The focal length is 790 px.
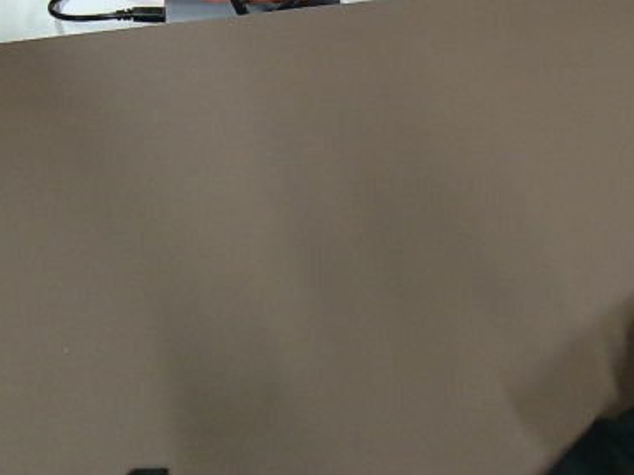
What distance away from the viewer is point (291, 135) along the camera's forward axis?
1.089 ft

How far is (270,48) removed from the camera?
34.6 cm

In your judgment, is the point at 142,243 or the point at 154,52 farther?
the point at 154,52

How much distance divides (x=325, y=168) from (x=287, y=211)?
0.026 metres

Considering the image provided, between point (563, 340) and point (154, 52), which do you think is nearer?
point (563, 340)

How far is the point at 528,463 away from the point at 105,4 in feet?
1.001

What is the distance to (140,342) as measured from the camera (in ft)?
0.947

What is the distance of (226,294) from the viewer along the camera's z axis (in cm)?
30.1

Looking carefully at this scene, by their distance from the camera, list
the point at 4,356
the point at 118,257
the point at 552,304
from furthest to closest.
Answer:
1. the point at 552,304
2. the point at 118,257
3. the point at 4,356

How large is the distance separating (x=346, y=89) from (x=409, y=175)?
0.048m

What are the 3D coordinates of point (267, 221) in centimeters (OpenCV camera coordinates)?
(-2.0, -0.7, 31.5)

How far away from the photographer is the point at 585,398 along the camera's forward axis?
30.6cm

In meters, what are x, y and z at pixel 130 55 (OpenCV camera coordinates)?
(-0.078, -0.077, 0.334)

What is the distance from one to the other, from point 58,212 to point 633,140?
9.87 inches

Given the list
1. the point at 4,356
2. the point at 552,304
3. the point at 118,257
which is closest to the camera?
the point at 4,356

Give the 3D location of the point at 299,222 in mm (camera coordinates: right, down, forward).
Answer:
(-7, -6, 317)

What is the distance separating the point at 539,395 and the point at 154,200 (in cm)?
16.5

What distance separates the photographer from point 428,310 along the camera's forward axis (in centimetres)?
31.1

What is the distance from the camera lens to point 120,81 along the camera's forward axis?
32.9 centimetres

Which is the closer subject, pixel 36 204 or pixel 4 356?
pixel 4 356

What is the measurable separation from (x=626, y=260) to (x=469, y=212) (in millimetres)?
70

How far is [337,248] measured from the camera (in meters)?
0.315

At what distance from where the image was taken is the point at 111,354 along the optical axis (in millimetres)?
286
